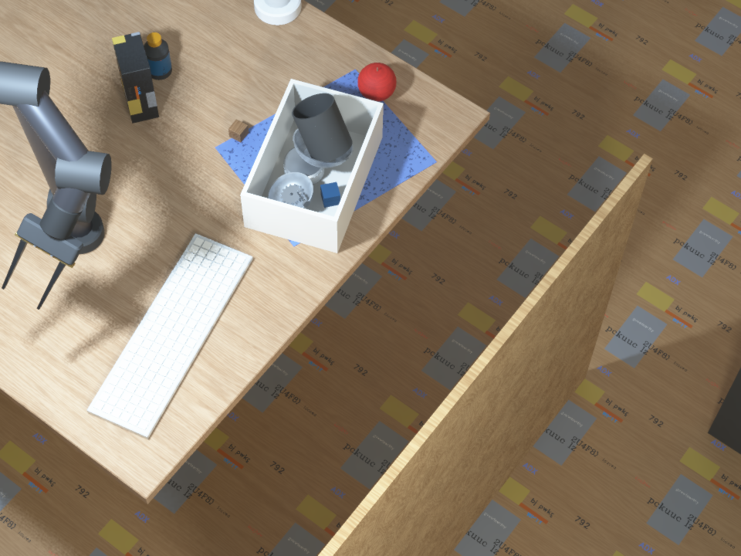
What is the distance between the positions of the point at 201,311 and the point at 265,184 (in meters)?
0.33

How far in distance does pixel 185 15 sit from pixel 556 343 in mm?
1091

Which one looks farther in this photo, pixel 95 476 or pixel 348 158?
pixel 95 476

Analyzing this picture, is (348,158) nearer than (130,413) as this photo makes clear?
No

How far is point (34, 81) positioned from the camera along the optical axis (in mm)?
2472

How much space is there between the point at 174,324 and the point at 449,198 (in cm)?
135.5

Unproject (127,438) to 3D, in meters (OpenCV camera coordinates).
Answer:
(-0.456, 0.301, 2.801)

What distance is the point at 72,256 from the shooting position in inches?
102.69

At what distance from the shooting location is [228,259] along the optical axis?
9.781ft

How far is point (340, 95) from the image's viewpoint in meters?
3.05

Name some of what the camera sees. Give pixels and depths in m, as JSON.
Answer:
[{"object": "cube", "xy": [238, 130], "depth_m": 3.117}, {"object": "box", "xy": [136, 77], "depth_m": 3.036}]

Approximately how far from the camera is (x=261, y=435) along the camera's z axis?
12.210ft

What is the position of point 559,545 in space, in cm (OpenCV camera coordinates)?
(45.6, 64.4, 358.6)

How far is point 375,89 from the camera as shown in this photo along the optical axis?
10.292ft

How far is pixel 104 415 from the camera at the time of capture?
9.214ft

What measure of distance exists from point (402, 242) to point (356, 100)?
3.284ft

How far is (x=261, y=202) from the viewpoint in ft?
9.62

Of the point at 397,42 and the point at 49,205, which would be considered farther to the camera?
the point at 397,42
